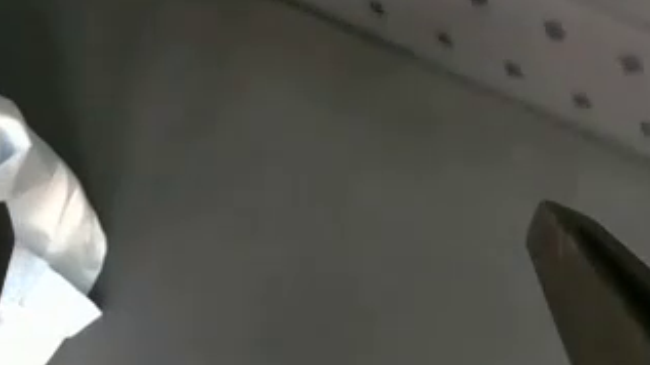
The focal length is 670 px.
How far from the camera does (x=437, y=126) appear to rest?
24.3 centimetres

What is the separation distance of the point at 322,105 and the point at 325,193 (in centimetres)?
3.1

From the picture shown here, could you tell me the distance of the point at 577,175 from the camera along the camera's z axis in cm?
24.6

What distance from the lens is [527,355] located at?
22.6 cm

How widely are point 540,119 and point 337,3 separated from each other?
7.9 centimetres

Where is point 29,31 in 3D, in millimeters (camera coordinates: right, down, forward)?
(-102, -52, 225)

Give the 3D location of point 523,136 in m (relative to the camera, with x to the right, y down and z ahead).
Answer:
(0.066, -0.015, 0.246)

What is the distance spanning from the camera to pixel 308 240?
0.223m

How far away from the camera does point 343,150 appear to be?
235 mm

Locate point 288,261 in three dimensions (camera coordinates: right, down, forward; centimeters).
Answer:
(-1.3, 2.6, 21.9)

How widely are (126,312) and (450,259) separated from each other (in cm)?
10.7

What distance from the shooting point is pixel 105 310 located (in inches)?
7.93

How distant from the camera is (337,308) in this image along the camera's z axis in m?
0.218

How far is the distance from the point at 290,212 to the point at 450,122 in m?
0.064

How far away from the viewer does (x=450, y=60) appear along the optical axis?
0.236m

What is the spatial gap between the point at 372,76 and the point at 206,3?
6.3 centimetres

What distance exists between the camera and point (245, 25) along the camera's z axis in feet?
0.784
